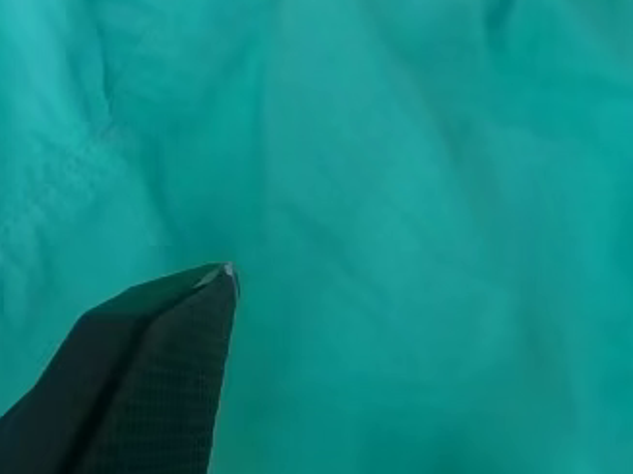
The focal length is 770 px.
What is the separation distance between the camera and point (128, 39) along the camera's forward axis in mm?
200

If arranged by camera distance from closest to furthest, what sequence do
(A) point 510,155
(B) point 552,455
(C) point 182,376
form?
(C) point 182,376 → (B) point 552,455 → (A) point 510,155

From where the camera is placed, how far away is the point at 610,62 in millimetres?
214

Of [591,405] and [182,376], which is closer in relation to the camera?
[182,376]

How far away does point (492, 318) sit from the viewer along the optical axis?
0.587 feet

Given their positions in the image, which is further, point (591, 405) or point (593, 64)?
point (593, 64)

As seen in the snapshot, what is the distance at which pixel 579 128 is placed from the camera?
0.204 metres

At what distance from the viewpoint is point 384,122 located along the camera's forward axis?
7.64 inches

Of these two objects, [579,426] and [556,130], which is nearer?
[579,426]

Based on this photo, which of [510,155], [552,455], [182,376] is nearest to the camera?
[182,376]

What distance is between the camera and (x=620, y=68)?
21.4cm

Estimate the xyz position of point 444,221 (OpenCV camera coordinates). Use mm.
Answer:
(32, -4, 186)

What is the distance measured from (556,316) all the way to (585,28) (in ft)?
0.306

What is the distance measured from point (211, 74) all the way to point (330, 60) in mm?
30

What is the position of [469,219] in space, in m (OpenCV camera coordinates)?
(0.038, -0.004, 0.187)

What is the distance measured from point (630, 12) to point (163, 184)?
0.484 feet

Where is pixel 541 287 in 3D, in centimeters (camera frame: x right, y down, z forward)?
(5.5, 1.3, 18.3)

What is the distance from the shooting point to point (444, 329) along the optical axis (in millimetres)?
177

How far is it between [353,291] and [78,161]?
0.228 ft

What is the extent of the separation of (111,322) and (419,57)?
14.1 cm

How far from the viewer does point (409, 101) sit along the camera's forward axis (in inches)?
7.75

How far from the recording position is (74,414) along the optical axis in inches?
2.74
